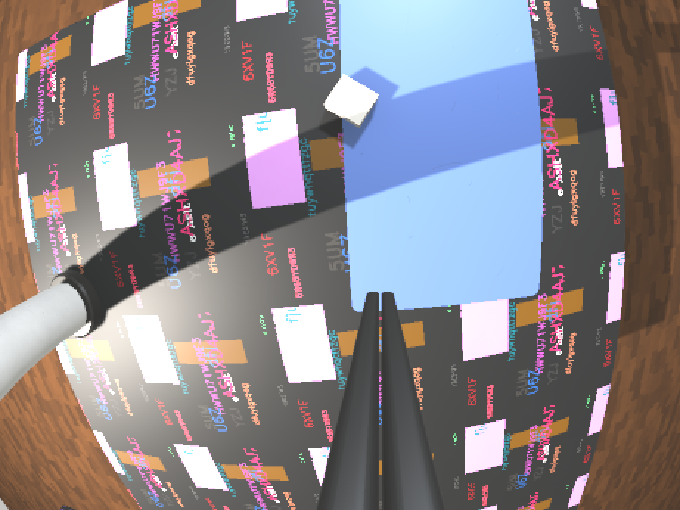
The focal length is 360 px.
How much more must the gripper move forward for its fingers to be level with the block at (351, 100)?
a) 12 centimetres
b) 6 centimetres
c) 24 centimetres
c)
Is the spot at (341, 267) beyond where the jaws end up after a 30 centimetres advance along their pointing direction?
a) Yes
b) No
b)
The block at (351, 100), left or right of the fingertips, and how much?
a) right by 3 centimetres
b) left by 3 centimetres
b)
